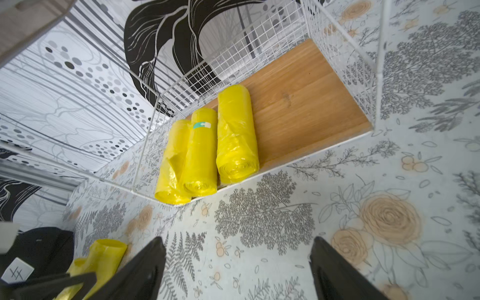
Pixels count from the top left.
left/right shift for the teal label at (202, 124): 57 millimetres left
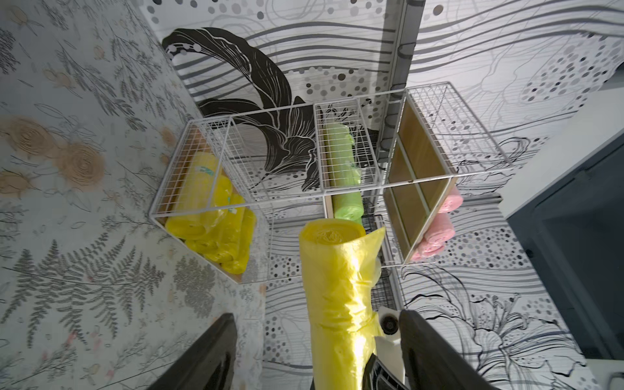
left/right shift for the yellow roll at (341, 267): 16 millimetres right
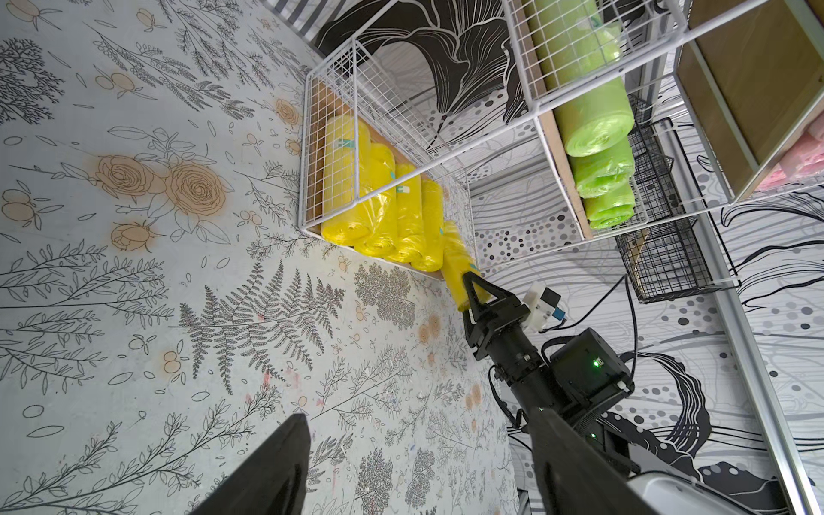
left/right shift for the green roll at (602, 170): 161 millimetres right
